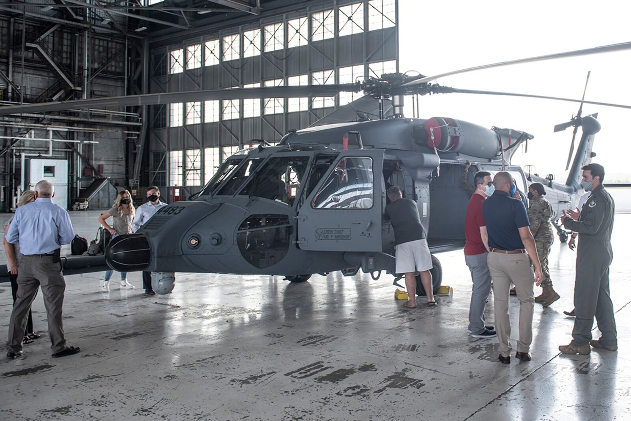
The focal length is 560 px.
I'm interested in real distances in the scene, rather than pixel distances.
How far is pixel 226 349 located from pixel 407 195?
3646 millimetres

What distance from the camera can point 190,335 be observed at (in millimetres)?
6129

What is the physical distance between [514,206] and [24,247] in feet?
15.0

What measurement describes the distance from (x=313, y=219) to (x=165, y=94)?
2226 millimetres

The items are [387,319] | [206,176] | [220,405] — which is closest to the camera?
[220,405]

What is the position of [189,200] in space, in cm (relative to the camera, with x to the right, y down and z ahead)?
(-163, -12, 729)

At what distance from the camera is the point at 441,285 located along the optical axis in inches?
334

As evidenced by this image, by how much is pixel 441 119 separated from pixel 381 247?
279 centimetres

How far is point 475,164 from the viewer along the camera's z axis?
924 cm

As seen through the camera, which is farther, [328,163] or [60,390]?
[328,163]

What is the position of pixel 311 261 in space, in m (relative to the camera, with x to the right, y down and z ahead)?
(-0.05, 0.63, 7.00)

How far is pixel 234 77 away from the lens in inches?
1260

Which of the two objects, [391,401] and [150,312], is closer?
[391,401]

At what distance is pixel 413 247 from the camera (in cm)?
721

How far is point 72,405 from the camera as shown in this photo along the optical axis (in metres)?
4.14

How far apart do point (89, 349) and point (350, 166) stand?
142 inches

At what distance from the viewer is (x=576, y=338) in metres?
5.26

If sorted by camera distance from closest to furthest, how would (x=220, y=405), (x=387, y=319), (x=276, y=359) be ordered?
(x=220, y=405) < (x=276, y=359) < (x=387, y=319)

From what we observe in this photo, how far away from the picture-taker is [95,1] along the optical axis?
31.3 metres

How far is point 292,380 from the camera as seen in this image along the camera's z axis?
4.64 metres

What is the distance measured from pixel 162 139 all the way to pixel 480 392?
33.7m

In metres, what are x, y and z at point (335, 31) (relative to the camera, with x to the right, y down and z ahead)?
(0.98, -9.00, 28.30)

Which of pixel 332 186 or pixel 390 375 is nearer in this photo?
pixel 390 375
